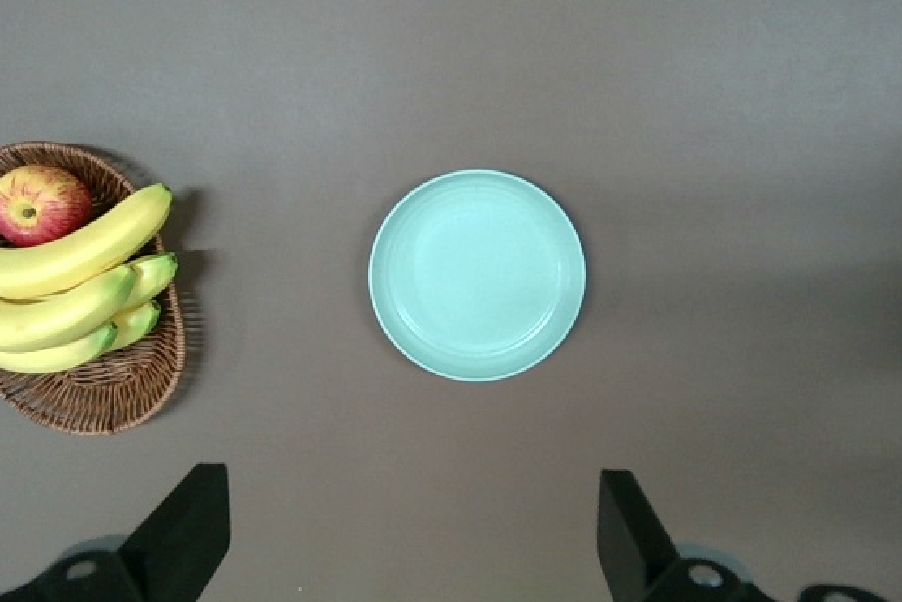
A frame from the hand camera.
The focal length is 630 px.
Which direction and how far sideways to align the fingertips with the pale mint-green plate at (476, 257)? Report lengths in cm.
3.0 centimetres right, more or less.
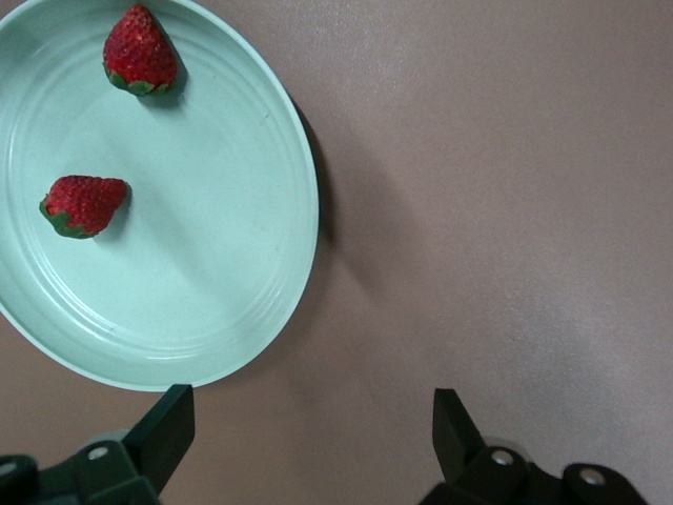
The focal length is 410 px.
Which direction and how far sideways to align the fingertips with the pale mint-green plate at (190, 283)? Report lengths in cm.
7.3 centimetres left, more or less.
